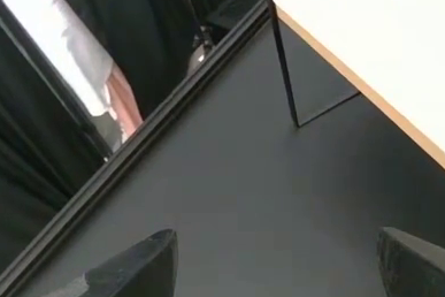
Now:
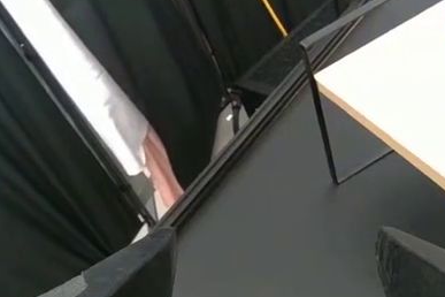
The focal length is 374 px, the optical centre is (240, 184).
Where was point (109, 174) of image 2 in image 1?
[71, 113]
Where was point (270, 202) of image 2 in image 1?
[227, 145]
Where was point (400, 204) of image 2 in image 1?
[363, 151]
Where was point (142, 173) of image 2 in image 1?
[107, 113]
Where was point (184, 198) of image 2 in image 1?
[135, 139]
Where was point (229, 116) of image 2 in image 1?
[201, 57]
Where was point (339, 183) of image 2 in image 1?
[300, 126]
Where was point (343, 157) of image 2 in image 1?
[307, 98]
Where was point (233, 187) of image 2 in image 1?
[189, 128]
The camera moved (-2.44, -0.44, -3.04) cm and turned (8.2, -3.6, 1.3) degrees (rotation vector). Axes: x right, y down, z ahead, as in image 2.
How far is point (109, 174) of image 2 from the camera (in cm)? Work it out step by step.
Same point in image 1: (71, 113)
Lens distortion: small
Corrected for the turn = (71, 113) rotated by (-8.2, 3.6, -1.3) degrees = (100, 172)
Disparity in x = 100 − 109 = -9 px, too small to triangulate
Depth ≈ 139.3 cm
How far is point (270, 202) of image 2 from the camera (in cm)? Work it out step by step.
Same point in image 1: (227, 145)
Lens distortion: small
Corrected for the turn = (227, 145) rotated by (-8.2, 3.6, -1.3) degrees = (250, 199)
Disparity in x = 250 − 270 = -20 px
Pixels from centre = 250 − 240 = 10 px
Depth = (focal length × move right − pixels from centre × move ahead) ÷ disparity = (374 × (-2.44) − 10 × (-3.04)) ÷ (-20) = (-912.56 − (-30.4)) ÷ (-20) = -882.16 ÷ (-20) = 44.1 cm
